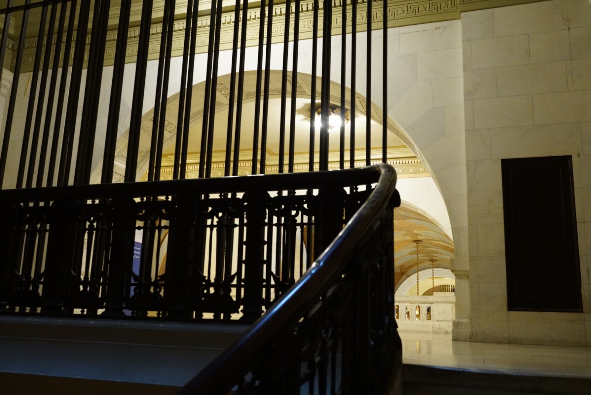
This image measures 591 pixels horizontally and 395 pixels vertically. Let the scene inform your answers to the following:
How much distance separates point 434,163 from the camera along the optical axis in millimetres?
7105

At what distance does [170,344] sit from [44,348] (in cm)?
67

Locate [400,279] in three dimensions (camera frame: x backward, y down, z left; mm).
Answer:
(-23781, 3549, -4528)

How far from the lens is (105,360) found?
2.69 meters

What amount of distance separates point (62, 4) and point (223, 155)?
30.7 feet

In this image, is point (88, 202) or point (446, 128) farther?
point (446, 128)

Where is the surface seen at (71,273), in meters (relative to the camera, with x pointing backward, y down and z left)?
(-3.60, 0.49, 1.46)

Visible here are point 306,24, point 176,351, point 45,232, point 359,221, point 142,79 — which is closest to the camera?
point 359,221

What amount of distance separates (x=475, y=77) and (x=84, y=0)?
4614mm

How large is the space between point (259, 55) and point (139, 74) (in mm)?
1035

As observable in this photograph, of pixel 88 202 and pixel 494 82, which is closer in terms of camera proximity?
pixel 88 202

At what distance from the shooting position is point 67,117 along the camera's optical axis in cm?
454

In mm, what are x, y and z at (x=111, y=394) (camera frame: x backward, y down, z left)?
(-2328, 829, 775)

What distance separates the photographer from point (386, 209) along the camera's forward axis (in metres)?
2.57

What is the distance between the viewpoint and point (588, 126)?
6332mm

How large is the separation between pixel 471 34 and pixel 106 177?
16.6 ft

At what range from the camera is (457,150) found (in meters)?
7.02

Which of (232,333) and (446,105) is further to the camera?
(446,105)

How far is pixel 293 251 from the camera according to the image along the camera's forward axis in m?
3.27

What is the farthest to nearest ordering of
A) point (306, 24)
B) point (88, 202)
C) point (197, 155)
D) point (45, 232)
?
point (197, 155) → point (306, 24) → point (88, 202) → point (45, 232)

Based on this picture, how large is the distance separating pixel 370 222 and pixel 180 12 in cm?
751

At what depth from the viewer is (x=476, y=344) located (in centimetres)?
561

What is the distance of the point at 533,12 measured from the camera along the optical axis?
6883 millimetres
